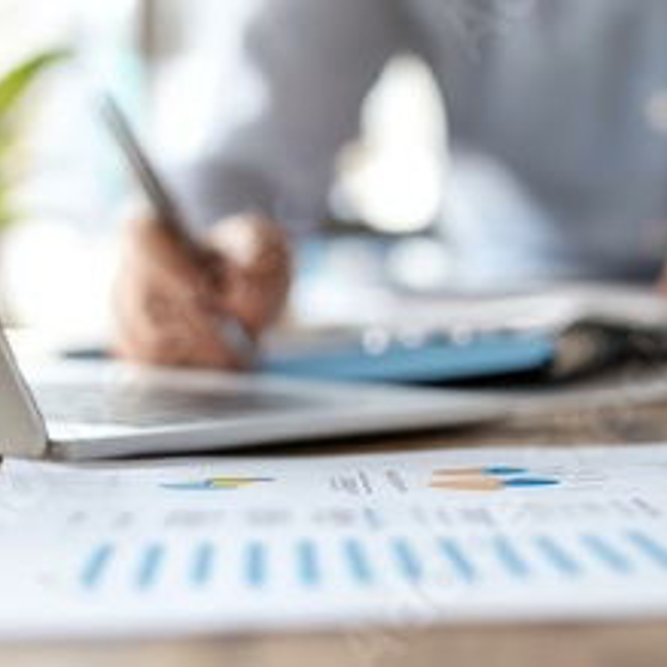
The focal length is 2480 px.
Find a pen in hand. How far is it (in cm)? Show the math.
Position in the image: (178, 229)
Edges: (105, 95), (254, 363)
Size in pixels = sqrt((254 - 105)**2 + (363 - 95)**2) = 307 px
True size ~ 13.4 cm
Distance from the camera = focal length * true size / size in pixels = 2480 * 13.4 / 307 = 108.2 cm
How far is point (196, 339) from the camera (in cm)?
106.1
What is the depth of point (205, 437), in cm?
77.6
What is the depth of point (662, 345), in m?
1.147
